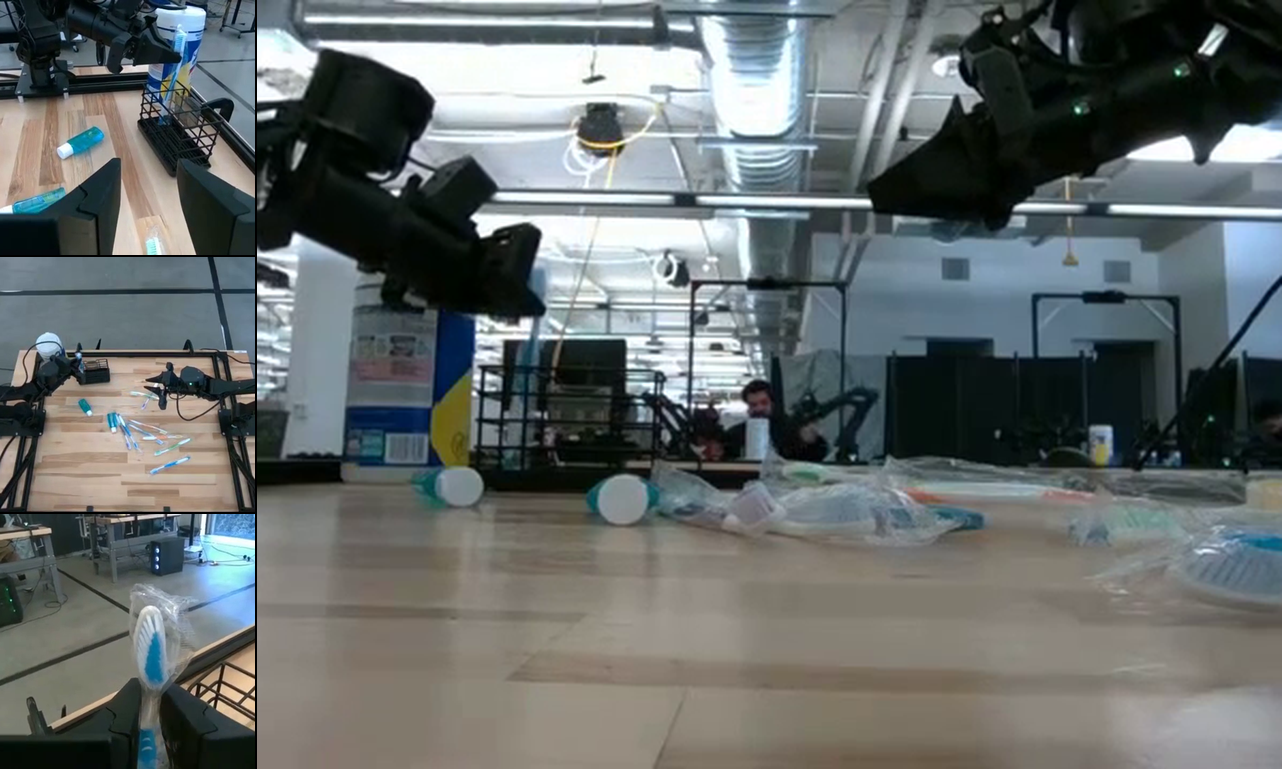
To touch the plastic-wrapped blue-and-white toothbrush located at x=149, y=653, the robot must shift its gripper 0.3 cm left, 2.2 cm up and 1.5 cm back.
